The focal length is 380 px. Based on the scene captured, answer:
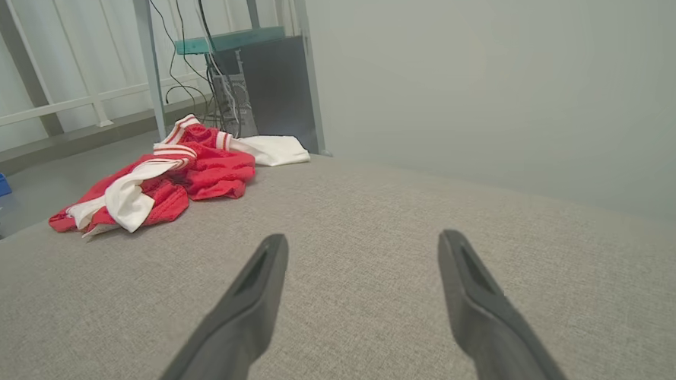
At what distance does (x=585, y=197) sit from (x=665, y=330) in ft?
1.54

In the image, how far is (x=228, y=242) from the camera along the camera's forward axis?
0.34 m

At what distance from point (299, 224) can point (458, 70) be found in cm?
47.0

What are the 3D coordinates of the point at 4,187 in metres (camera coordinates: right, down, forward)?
(-1.498, -0.012, 1.732)

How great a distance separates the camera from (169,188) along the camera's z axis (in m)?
0.41

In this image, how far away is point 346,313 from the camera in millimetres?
237

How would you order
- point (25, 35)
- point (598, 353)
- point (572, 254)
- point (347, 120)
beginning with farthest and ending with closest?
point (25, 35) > point (347, 120) > point (572, 254) > point (598, 353)

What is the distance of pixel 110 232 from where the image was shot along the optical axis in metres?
0.39

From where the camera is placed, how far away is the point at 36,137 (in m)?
2.13

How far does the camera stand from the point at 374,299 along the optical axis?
0.800 ft

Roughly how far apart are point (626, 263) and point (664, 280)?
0.03 m

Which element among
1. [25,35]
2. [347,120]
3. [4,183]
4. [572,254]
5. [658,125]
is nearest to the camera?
[572,254]

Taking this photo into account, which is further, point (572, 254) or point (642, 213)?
point (642, 213)

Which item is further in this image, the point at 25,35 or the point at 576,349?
the point at 25,35

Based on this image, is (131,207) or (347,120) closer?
(131,207)

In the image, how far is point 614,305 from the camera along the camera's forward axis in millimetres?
214

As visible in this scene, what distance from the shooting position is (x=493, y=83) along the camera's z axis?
63.2 cm

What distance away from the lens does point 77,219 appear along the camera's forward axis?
39.9cm

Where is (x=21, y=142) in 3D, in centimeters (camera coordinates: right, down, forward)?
(-169.5, -25.4, 207.8)

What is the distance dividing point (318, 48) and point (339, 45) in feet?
0.20

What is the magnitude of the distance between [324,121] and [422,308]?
29.25 inches

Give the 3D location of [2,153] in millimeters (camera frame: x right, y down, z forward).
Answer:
(-1742, -187, 2008)

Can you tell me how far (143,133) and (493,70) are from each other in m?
2.35
